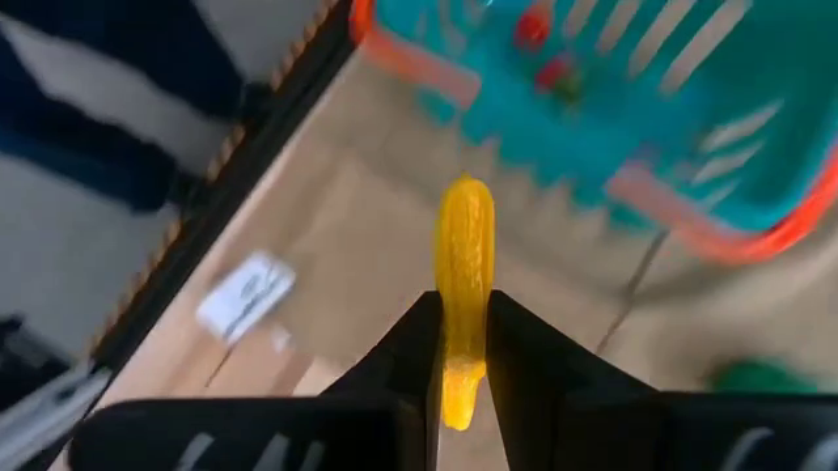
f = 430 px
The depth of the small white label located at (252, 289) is 26 cm.
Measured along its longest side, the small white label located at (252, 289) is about 6 cm.
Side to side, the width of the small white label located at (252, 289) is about 3 cm.
